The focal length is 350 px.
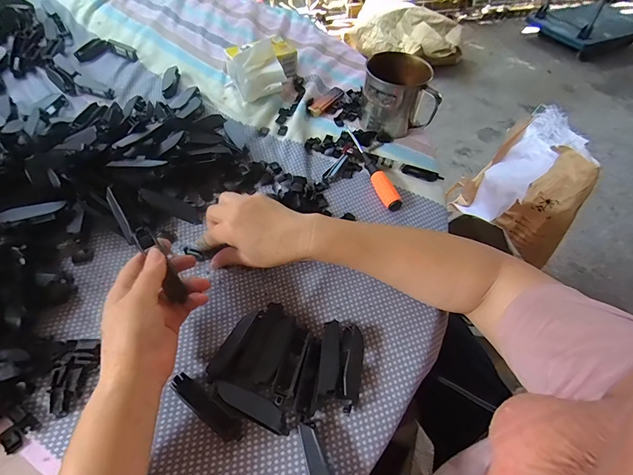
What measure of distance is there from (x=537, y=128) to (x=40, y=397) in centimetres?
127.5

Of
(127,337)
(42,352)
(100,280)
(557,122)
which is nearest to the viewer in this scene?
(127,337)

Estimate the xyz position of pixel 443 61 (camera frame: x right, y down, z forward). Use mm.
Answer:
(805, -1114, 2242)

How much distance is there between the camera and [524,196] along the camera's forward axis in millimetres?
874

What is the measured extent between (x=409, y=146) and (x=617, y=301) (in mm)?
1416

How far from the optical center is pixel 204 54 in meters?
0.659

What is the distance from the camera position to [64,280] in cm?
35.8

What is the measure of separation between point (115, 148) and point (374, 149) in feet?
1.107

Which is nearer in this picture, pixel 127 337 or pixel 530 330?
pixel 127 337

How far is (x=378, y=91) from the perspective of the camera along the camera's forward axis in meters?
0.489

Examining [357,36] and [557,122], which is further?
[357,36]

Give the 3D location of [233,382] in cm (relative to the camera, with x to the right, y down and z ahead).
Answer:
(-7.3, 12.8, 31.3)

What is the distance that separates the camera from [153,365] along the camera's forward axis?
0.867ft

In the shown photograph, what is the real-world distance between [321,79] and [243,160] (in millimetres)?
229

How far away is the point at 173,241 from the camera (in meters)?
0.410

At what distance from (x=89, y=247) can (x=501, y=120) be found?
219.7cm

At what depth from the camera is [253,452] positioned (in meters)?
0.295

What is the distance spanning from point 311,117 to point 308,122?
0.53 inches

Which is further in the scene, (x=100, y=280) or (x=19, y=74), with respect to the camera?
(x=19, y=74)

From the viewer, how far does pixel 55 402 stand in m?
0.299

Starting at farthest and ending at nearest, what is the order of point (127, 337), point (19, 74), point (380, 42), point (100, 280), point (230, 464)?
point (380, 42), point (19, 74), point (100, 280), point (230, 464), point (127, 337)

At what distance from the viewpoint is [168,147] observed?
1.391ft

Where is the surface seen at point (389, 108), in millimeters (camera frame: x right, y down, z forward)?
(104, -184, 505)
